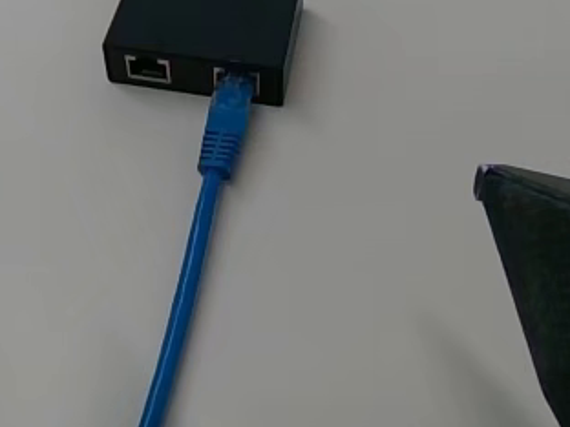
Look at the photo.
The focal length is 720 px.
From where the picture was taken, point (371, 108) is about 20.9 centimetres away.
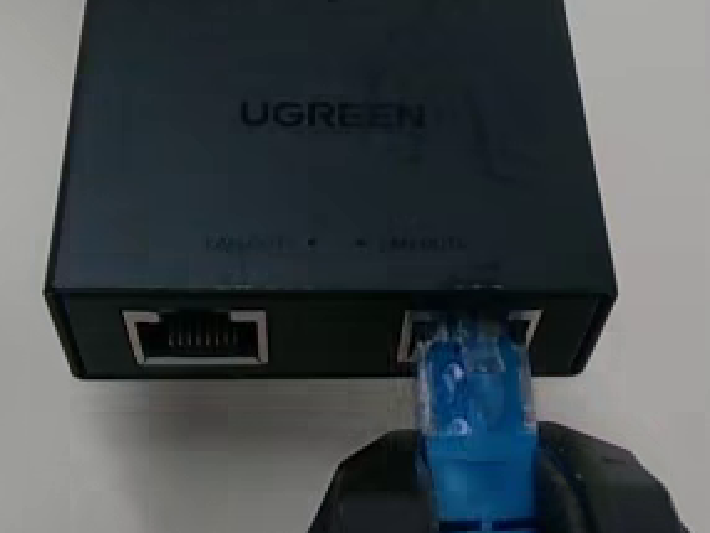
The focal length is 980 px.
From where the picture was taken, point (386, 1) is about 11.8 centimetres away.
